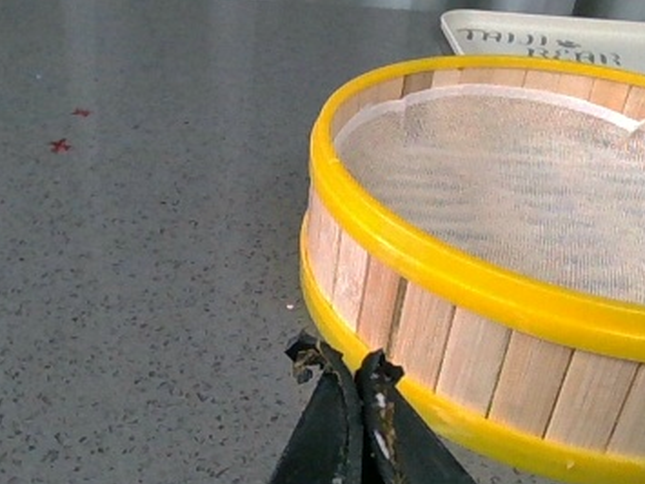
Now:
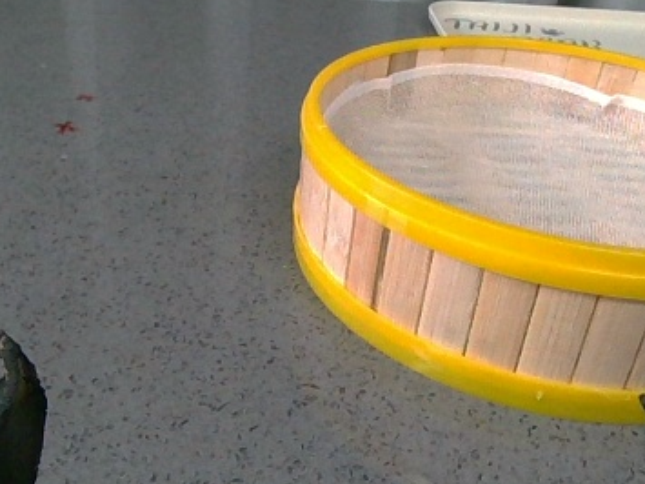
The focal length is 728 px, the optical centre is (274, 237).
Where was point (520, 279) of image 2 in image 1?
[553, 342]
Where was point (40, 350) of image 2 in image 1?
[24, 403]
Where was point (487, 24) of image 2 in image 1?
[502, 35]
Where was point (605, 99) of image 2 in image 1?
[633, 124]
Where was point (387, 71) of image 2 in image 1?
[401, 93]
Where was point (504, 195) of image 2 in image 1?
[527, 231]
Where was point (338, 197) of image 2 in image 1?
[350, 239]
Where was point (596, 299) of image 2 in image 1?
[638, 366]
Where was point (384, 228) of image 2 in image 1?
[401, 277]
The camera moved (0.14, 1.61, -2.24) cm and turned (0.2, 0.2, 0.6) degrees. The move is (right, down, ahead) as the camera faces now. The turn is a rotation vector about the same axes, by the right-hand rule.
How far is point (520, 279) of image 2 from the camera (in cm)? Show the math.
Same point in image 1: (553, 342)
Lens distortion: small
With the camera's turn undone = (553, 342) rotated by (-0.2, -0.2, -0.6) degrees = (551, 342)
Disparity in y = 342 - 279 = 63 px
Pixels from centre = 342 - 237 = 105 px
Depth = (focal length * move down - pixels from centre * move ahead) / disparity = (728 * 1.61 - 105 * (-2.24)) / 63 = (1172.08 - (-235.2)) / 63 = 1407.28 / 63 = 22.3 cm
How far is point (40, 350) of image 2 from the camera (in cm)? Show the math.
Same point in image 1: (24, 403)
Lens distortion: small
With the camera's turn undone = (24, 403) rotated by (-0.2, -0.2, -0.6) degrees = (23, 409)
Disparity in y = 409 - 350 = 59 px
Pixels from centre = 409 - 237 = 172 px
Depth = (focal length * move down - pixels from centre * move ahead) / disparity = (728 * 1.61 - 172 * (-2.24)) / 59 = (1172.08 - (-385.28)) / 59 = 1557.36 / 59 = 26.4 cm
